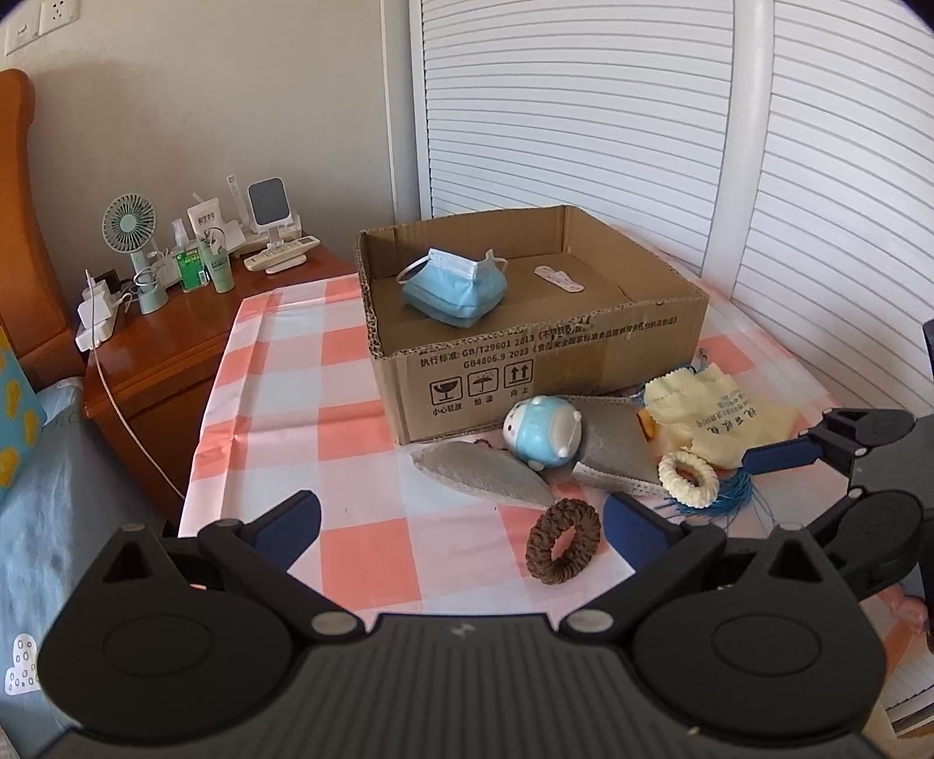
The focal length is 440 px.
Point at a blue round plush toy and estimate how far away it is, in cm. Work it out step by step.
Pixel: (542, 432)
Opposite edges: (502, 433), (581, 433)
Size in the image = 581 - 502 = 79 px
Real size ≈ 4.8 cm
Distance = focal length * real size / size in the image = 440 * 4.8 / 79 = 26.7 cm
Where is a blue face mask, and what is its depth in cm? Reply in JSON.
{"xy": [454, 288], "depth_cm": 34.9}
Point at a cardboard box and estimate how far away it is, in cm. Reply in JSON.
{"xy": [555, 357], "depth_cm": 27.6}
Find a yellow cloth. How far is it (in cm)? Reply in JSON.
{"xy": [715, 412], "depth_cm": 27.3}
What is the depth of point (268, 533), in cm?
10.0
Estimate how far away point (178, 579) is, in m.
0.061
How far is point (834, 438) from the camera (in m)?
0.179
